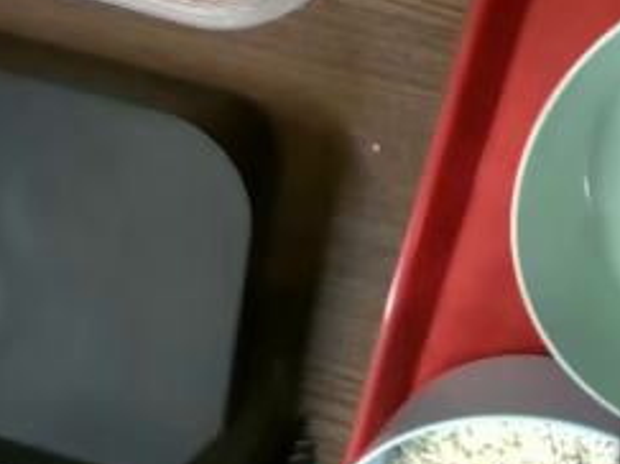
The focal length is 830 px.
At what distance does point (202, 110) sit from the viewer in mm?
249

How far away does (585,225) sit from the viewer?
0.216 metres

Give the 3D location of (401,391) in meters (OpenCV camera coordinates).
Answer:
(0.030, 0.050, 0.267)

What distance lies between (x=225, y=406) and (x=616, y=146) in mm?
156

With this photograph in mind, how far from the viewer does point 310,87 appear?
23.9cm

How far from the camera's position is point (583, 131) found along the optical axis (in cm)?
20.3

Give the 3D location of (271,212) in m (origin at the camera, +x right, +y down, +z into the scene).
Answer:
(-0.010, -0.006, 0.259)

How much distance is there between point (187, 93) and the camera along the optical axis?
0.250m

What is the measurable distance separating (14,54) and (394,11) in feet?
0.386

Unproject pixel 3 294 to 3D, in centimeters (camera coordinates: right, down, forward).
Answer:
(-10.0, 2.0, 30.3)

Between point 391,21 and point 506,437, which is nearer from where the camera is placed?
point 391,21

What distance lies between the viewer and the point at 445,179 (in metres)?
0.226

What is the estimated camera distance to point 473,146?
8.87 inches

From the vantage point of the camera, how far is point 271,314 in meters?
0.275

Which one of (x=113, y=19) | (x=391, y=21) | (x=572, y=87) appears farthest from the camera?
(x=113, y=19)

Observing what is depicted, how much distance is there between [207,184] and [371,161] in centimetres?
5.1

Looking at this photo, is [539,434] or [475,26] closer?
[475,26]

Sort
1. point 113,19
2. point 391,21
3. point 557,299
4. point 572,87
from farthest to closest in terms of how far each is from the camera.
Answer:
point 113,19 → point 391,21 → point 557,299 → point 572,87

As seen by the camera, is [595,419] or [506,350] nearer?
[595,419]

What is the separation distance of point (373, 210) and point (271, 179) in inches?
1.26

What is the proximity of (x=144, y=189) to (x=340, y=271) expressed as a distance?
65mm

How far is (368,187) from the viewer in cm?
24.6
